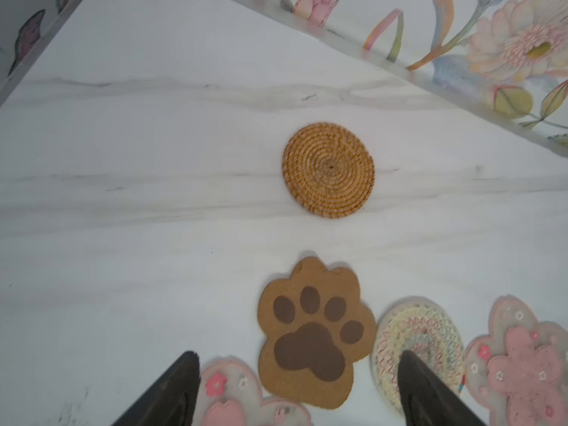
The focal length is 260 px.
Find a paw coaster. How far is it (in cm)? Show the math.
Position in the image: (316, 322)
Edge pixels: (257, 316), (372, 346)
Size in the image = √((372 - 257)² + (346 - 316)²) = 119 px
Real size ≈ 11.5 cm
Distance from the camera = focal length · real size / size in the image = 260 · 11.5 / 119 = 25.1 cm
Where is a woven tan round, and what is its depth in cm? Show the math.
Position in the image: (326, 159)
Edge pixels: (293, 135), (362, 204)
Size in the image = √((362 - 293)² + (204 - 135)²) = 98 px
Real size ≈ 10.6 cm
Distance from the camera = focal length · real size / size in the image = 260 · 10.6 / 98 = 28.1 cm
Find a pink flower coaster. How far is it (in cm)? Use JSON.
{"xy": [524, 361], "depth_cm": 28.1}
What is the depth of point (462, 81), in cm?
37.3
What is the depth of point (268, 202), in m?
0.269
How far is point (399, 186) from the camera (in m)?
0.306
